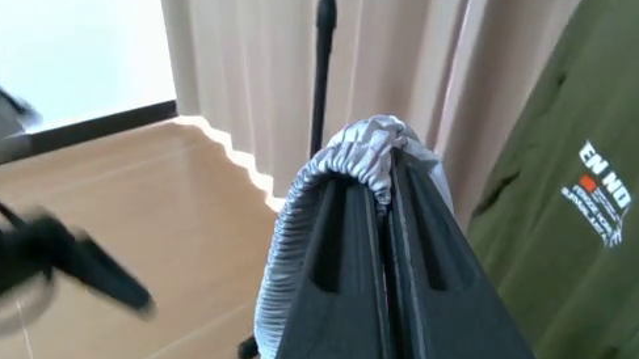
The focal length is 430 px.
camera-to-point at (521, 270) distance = 0.525 meters
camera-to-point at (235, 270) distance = 1.303 meters
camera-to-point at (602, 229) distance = 0.394 meters
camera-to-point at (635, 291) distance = 0.321 meters
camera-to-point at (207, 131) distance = 1.894 meters
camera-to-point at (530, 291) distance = 0.504 meters
